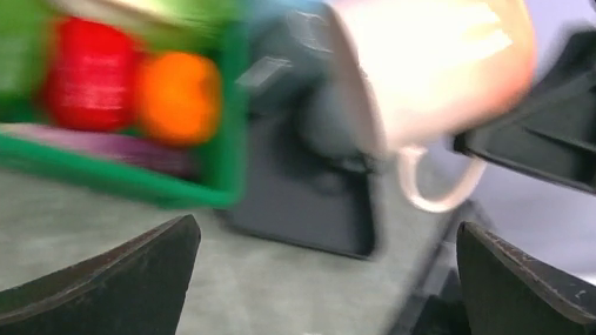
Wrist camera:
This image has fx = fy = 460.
Kindly provide the distance between the green basket located at column 220, row 186 and the green pepper located at column 11, row 18. Measure in m. Answer in JSON.

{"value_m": 0.187}

What's your best estimate of how long the red pepper located at column 89, row 89 is (m)? Answer in JSON.

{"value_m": 0.080}

checking depth order, the red pepper located at column 89, row 89 or the mug located at column 434, row 48 nearer the camera? Answer in JSON.

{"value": "mug"}

